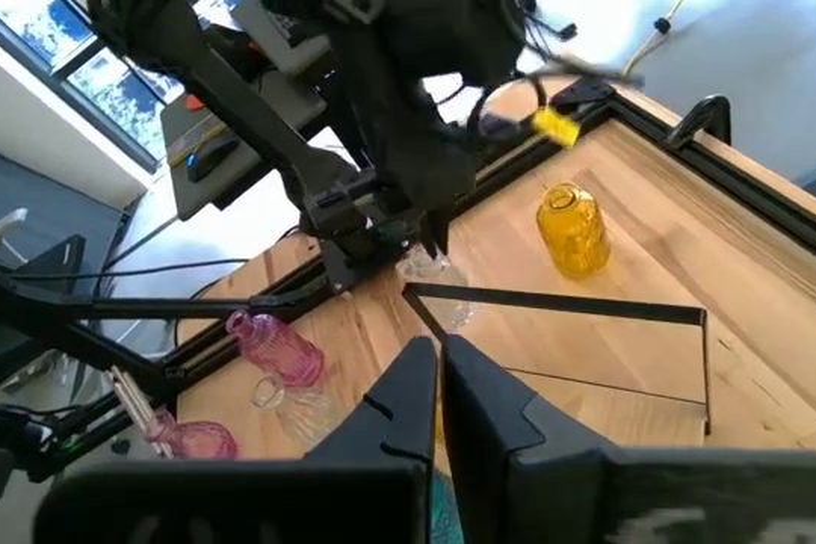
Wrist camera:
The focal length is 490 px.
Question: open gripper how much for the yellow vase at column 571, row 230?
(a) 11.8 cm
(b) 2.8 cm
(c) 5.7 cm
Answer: c

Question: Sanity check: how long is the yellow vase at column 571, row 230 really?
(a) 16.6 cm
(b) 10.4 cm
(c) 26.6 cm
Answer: b

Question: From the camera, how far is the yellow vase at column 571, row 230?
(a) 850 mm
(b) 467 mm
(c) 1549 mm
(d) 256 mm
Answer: b

